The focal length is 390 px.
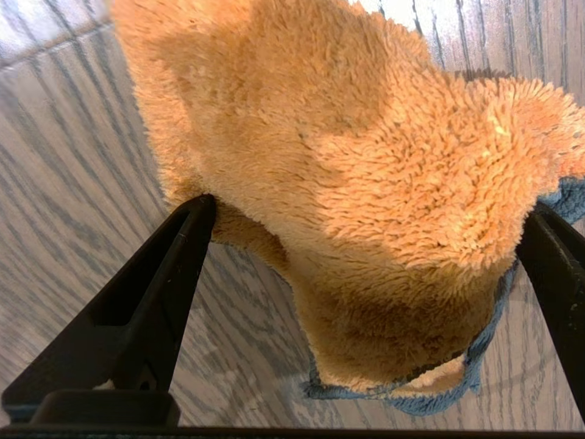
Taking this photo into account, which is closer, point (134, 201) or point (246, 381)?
point (134, 201)

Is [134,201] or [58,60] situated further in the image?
[134,201]

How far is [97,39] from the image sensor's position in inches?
4.38

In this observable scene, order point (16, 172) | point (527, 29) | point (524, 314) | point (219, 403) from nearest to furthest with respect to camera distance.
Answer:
point (527, 29), point (16, 172), point (524, 314), point (219, 403)

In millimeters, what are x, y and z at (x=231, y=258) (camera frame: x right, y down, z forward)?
(-22, 14, 145)

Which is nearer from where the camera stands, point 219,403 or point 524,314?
point 524,314

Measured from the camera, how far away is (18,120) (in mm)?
122

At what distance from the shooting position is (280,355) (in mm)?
168

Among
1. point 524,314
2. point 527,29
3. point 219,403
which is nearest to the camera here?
point 527,29

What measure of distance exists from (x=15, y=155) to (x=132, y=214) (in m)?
0.037

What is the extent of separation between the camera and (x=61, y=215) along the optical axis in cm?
13.7

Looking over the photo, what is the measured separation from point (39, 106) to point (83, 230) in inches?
1.63

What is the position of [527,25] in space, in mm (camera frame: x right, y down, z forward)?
(69, -57, 108)

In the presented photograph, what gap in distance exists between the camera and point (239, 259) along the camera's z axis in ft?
0.476

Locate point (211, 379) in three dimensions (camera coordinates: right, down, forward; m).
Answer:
(-0.036, 0.070, 0.174)

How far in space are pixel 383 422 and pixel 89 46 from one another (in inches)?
7.71

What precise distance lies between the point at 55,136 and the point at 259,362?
11.3 cm

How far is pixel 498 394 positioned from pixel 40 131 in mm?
220

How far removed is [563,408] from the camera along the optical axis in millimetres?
191

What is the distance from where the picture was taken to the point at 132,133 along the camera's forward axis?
12.4cm

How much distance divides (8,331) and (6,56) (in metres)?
0.105

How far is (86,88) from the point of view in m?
0.118

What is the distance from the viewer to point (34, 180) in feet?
0.430
